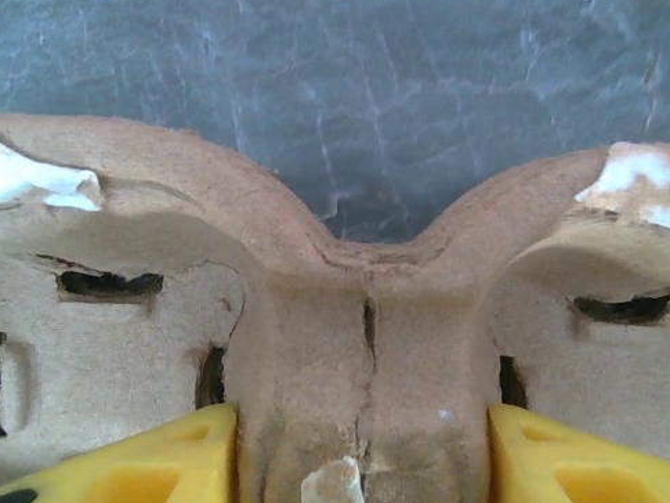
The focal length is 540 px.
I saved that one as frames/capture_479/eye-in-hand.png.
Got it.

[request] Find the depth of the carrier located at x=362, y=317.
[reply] 74 millimeters
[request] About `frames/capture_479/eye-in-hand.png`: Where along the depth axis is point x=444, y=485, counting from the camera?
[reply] 74 millimeters
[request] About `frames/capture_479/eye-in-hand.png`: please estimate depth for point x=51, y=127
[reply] 71 millimeters
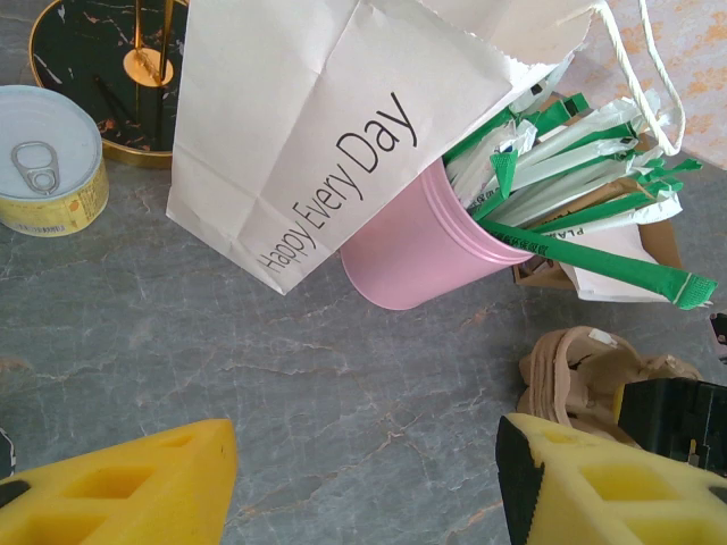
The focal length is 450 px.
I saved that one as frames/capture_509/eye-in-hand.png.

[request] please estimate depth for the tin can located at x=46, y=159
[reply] 262 millimeters
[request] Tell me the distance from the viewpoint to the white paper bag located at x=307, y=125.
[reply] 193 millimeters
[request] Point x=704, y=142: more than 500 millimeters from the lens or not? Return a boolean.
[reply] true
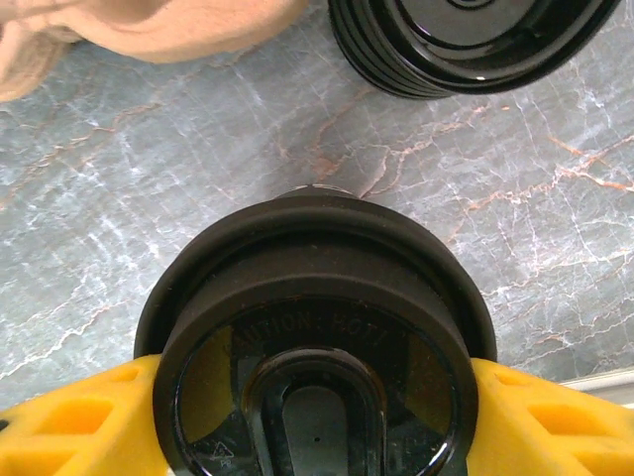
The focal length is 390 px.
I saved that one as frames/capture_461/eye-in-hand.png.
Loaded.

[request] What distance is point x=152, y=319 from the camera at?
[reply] 91 millimeters
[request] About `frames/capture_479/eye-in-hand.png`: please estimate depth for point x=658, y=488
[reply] 66 millimeters
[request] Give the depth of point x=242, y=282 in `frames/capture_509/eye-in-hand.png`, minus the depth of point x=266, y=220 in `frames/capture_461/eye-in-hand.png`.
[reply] 270 millimeters
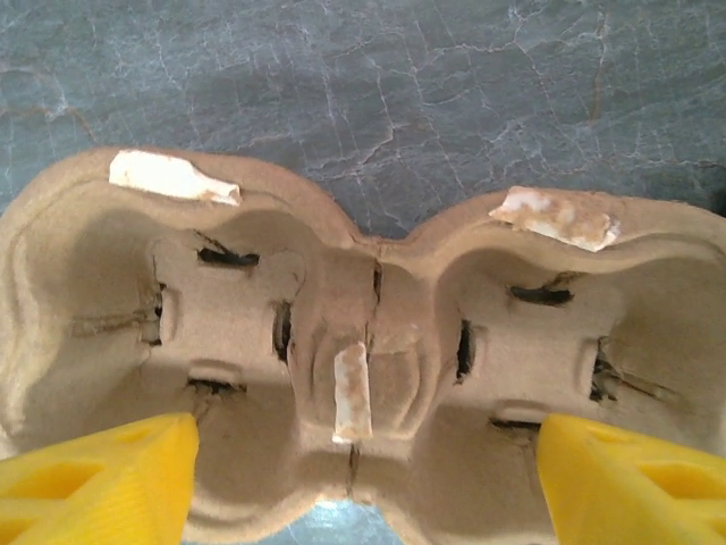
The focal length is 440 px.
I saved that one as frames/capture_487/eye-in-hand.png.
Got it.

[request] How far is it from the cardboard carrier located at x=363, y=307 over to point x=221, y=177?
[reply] 50 millimeters
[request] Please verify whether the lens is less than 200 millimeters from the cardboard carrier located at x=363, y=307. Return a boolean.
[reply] true
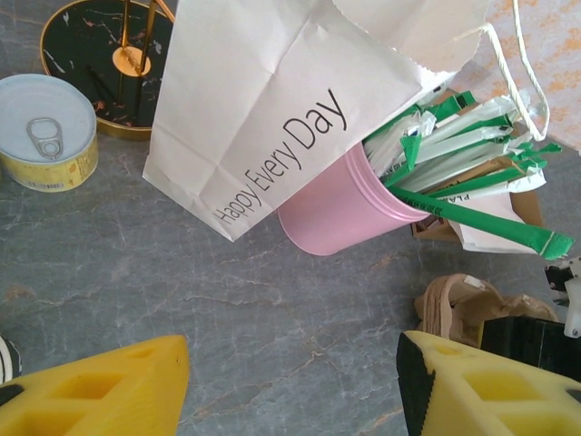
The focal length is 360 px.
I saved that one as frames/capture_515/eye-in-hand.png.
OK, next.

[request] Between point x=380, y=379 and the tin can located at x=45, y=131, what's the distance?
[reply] 403 millimeters
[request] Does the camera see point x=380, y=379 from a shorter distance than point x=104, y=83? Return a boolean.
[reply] false
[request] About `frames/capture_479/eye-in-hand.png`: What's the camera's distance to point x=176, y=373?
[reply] 95 millimeters
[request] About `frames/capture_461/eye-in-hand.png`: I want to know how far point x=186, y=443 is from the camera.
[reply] 82 millimeters
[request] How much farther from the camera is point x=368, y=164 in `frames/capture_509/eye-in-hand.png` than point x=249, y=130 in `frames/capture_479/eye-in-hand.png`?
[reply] 54 millimeters
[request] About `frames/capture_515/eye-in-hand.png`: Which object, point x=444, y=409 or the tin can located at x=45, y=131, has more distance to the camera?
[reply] the tin can located at x=45, y=131
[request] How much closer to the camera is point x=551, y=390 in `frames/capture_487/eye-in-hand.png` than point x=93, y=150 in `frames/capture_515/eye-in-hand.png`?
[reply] 148 millimeters
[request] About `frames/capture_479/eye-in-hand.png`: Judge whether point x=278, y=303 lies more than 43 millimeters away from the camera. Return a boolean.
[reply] true
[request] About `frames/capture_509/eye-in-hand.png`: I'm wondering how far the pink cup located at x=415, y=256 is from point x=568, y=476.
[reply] 255 millimeters
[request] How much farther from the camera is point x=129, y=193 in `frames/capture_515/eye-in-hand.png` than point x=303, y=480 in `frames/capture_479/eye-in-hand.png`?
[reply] 265 millimeters
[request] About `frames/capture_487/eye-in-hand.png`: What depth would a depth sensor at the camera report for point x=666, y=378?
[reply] 126 millimeters
